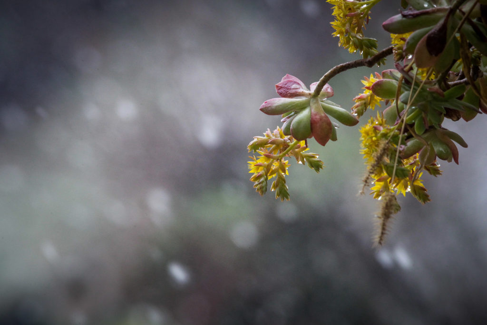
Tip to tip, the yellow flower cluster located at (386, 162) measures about 5.1 cm.
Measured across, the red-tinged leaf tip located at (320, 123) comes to 1.1 cm.
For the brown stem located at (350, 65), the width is 0.4 cm.
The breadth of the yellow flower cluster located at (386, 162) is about 3.2 cm.
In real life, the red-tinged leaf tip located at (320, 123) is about 2.6 cm long.
